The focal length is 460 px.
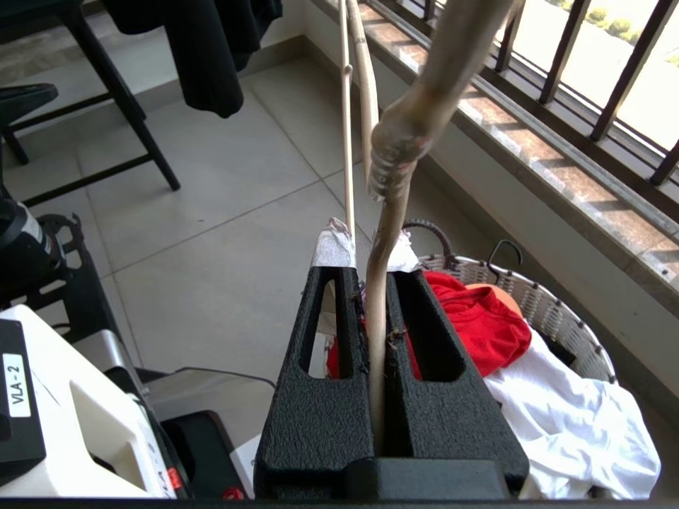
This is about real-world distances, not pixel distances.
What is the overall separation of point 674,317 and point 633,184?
22.2 centimetres

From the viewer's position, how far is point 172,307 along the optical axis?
1.060 m

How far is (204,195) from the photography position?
4.138 feet

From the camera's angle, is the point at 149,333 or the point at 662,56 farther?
the point at 149,333

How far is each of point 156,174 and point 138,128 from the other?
235 mm

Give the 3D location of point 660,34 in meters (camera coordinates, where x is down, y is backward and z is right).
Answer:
(-0.313, -0.665, 0.454)

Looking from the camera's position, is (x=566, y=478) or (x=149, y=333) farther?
(x=149, y=333)

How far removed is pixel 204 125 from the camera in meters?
1.436

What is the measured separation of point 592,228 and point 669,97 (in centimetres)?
22.5

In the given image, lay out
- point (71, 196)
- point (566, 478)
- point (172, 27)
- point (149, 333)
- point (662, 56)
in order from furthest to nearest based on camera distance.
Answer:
point (71, 196) → point (149, 333) → point (662, 56) → point (172, 27) → point (566, 478)

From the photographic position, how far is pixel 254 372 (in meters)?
0.953

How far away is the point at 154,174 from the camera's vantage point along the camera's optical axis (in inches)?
52.16

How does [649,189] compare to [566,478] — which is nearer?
[566,478]

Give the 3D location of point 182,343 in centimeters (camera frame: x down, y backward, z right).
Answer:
(19.8, -100.4, -35.1)

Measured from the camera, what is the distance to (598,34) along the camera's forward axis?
2.547ft

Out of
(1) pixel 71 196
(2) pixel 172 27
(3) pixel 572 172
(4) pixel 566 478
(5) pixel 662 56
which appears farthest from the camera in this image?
(1) pixel 71 196

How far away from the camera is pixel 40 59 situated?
120.8cm

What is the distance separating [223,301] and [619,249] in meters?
0.794

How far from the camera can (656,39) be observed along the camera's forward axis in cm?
67.0

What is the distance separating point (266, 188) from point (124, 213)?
1.316ft

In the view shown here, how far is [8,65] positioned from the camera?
3.890ft

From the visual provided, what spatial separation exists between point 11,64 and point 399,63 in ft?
3.374

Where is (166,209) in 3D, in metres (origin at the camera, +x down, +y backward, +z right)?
(-0.124, -1.241, -0.477)
